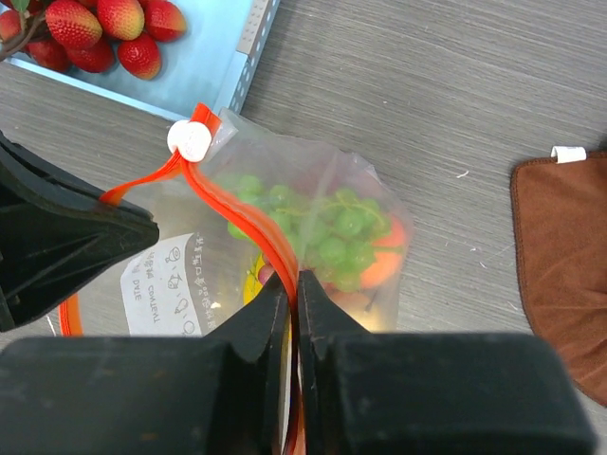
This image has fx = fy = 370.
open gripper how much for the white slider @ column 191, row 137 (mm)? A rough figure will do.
Somewhere near 17 millimetres.
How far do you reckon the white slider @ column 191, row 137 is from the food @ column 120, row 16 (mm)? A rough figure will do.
About 234 millimetres.
